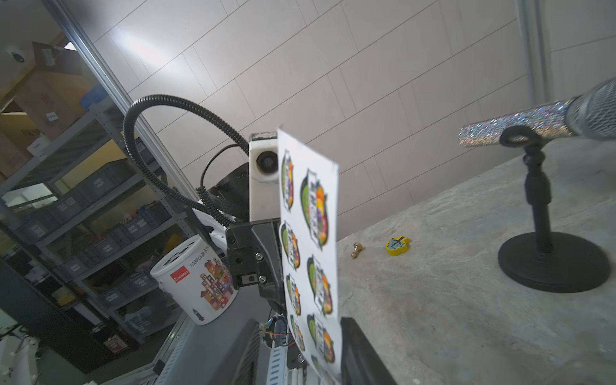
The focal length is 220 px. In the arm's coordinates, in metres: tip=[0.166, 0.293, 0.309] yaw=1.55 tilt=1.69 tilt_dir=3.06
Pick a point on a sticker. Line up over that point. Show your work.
Sticker: pixel (313, 193)
Where the gripper would land: (312, 348)
Offset right in the picture ≈ 0.030 m
Offset up in the picture ≈ -0.004 m
Picture right, in the arm's axes = (cos(yaw), sin(yaw)) = (cos(1.55), sin(1.55)) = (0.021, 1.000)
Picture up, in the arm's axes = (-sin(yaw), cos(yaw)) = (-1.000, 0.021)
Move = offset right · picture right + offset up · picture up = 0.030 · (0.021, 1.000) + (-0.004) · (-1.000, 0.021) = (0.005, 0.030) m
Goal = tip + move = (0.166, 0.293) + (0.005, 0.030) = (0.171, 0.323) m
Length of the move = √(0.005² + 0.030²) = 0.030 m
Lined up before moving (within 0.02 m)? 0.030 ≥ 0.02, so no
